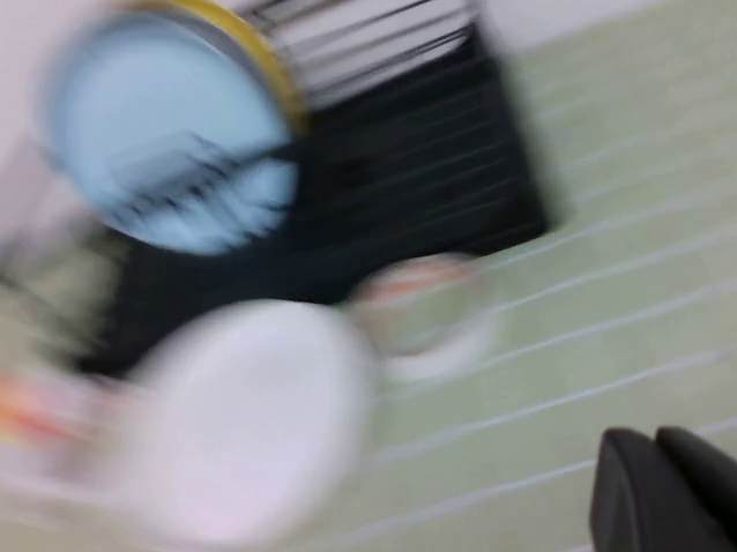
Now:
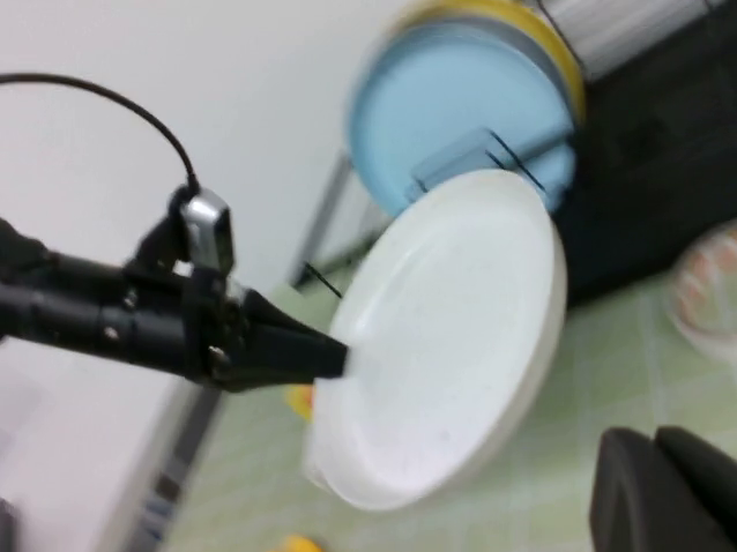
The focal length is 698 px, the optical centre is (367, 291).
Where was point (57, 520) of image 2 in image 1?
out of view
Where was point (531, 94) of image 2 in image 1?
[250, 107]
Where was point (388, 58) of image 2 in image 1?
[98, 40]
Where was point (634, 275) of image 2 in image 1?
[332, 300]
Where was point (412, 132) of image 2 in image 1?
[122, 126]
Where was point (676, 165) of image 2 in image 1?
[378, 199]
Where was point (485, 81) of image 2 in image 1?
[204, 85]
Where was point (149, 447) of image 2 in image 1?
out of view
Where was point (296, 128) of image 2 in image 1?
out of view
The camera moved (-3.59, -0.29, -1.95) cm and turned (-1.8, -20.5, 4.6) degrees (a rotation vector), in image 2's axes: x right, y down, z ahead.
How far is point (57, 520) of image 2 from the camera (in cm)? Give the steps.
Same point in image 1: out of view, so can't triangulate
Depth by eye ≈ 88.9 cm
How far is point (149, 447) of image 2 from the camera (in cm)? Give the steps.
Same point in image 1: out of view, so can't triangulate
Depth by eye ≈ 88.2 cm
